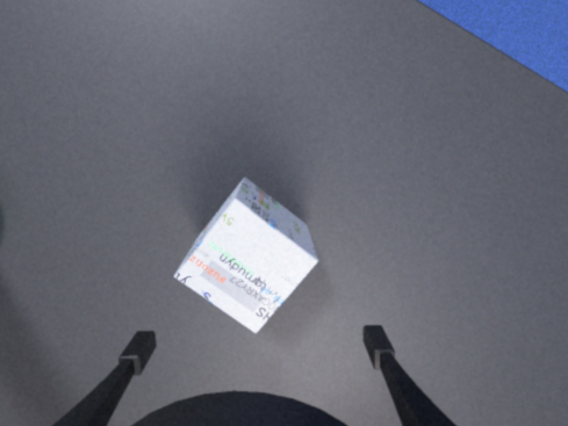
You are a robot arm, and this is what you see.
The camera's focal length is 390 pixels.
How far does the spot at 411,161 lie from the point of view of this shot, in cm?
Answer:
30.4
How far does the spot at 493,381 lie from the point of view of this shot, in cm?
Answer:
35.4
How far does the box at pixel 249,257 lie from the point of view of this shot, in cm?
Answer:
23.1
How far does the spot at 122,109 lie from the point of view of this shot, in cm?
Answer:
28.8
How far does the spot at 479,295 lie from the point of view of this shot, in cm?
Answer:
33.4
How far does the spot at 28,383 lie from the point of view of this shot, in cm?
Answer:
34.1
